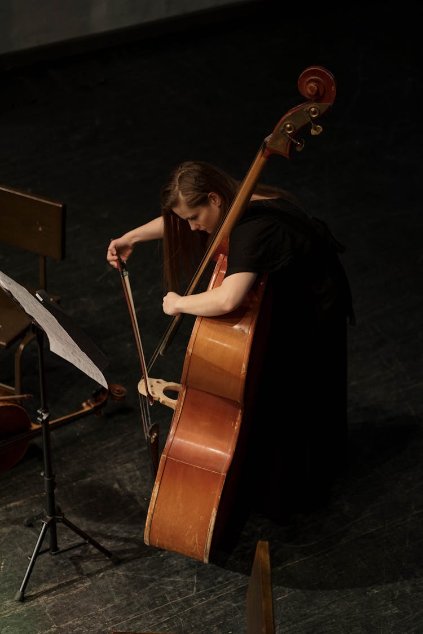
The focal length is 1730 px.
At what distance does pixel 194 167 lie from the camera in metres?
5.20

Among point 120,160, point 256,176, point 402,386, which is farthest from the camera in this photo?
point 120,160

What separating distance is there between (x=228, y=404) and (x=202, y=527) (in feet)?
1.50

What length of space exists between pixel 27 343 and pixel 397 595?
1864 mm

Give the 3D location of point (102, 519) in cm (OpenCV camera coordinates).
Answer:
(-40, 74, 628)

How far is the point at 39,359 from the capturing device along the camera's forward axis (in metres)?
4.99

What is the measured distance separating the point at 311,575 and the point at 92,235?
343 centimetres

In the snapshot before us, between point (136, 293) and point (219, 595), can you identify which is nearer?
point (219, 595)

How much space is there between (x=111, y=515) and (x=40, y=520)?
1.33 ft

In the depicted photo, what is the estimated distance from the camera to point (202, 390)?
5434 millimetres

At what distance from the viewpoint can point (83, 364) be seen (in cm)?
449

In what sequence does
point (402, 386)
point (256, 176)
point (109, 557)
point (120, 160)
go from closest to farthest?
point (256, 176) → point (109, 557) → point (402, 386) → point (120, 160)

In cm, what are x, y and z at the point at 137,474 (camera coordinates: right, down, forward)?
(-28, 60, 661)

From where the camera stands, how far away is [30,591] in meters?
5.76

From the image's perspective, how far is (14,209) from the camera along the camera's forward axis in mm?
6781

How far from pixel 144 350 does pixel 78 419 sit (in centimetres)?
114

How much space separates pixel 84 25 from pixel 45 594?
6629mm

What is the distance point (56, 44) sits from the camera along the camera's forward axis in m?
11.5

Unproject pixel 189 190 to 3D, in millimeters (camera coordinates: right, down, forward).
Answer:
(-65, -381, 5199)

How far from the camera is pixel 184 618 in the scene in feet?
18.5

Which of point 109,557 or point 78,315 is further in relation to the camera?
point 78,315

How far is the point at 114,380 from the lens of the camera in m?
7.45

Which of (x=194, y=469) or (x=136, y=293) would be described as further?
(x=136, y=293)
